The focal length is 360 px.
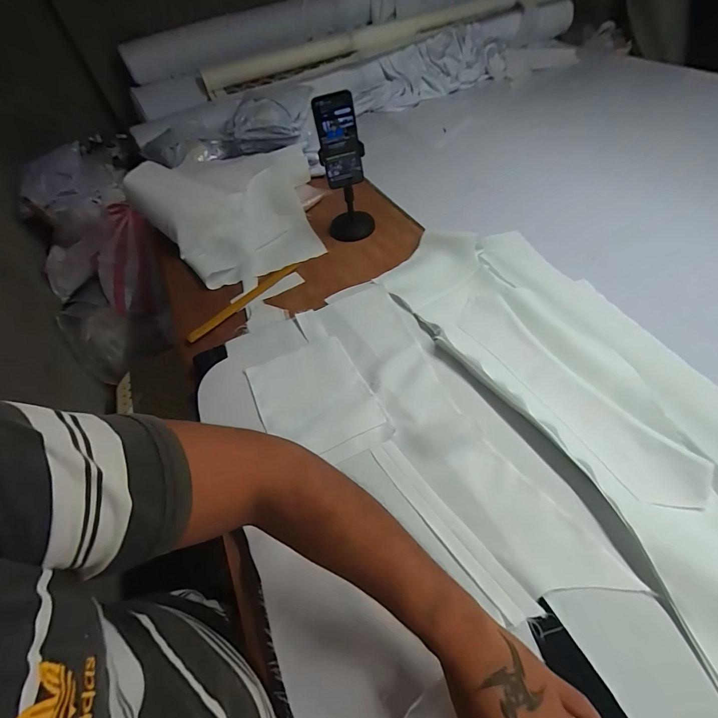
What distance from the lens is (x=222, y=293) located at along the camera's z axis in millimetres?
821

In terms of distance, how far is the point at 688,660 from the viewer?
0.35 meters

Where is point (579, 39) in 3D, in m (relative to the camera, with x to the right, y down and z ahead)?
(1.040, -1.511, 1.703)

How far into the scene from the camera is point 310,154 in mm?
1050

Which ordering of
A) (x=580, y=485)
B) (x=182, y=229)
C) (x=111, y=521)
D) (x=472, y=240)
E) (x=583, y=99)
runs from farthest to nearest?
(x=583, y=99) > (x=182, y=229) > (x=472, y=240) > (x=580, y=485) > (x=111, y=521)

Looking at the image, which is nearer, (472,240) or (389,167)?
(472,240)

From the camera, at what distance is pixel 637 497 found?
0.43 meters

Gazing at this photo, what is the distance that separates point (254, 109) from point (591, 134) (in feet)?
4.36

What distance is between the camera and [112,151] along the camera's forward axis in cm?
132.4

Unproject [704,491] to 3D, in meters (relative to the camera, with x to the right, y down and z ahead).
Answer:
(0.408, 0.156, 0.426)

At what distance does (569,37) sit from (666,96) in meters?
0.63

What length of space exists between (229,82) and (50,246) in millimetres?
821

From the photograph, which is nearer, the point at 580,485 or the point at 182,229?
the point at 580,485

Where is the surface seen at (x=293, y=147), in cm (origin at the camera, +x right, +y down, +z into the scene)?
(-18.5, -59.9, 102.0)

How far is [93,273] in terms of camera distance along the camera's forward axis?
114.5 centimetres

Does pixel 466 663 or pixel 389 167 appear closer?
pixel 466 663

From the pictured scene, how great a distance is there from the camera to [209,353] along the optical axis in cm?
66.3

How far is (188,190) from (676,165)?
1853 mm

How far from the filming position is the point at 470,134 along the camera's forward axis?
139.9cm

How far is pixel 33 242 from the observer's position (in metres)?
1.08

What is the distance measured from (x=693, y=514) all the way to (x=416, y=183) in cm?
152.5

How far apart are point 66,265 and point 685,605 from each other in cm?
154.1

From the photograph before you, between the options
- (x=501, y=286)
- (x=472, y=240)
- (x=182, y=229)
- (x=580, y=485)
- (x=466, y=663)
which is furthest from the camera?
(x=182, y=229)
